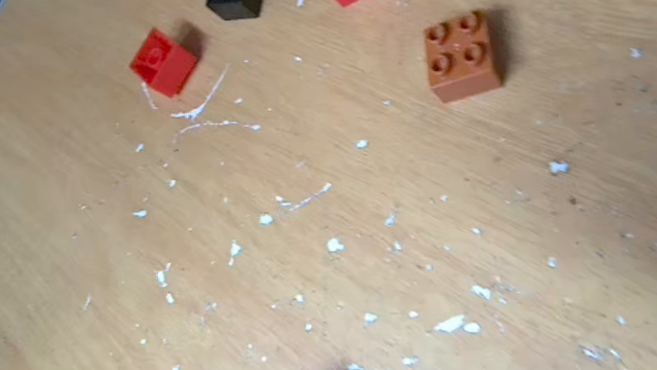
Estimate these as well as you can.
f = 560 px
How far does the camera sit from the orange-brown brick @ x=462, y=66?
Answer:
10.3 inches
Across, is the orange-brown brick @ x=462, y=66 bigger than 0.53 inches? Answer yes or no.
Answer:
yes
